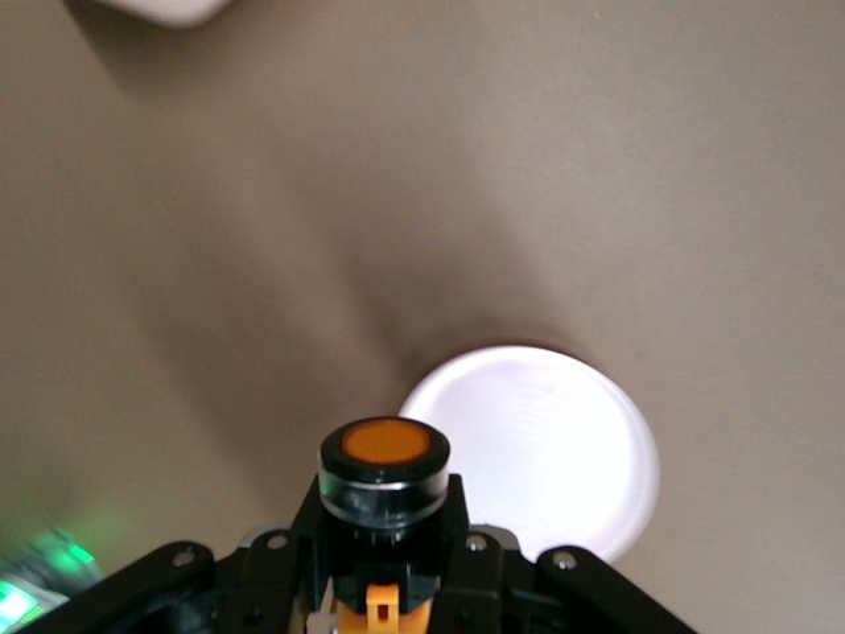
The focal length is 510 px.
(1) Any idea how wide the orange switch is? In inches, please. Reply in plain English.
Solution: The orange switch is roughly 1.3in across.
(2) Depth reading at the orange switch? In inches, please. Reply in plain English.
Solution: The camera is separated from the orange switch by 4.8in.
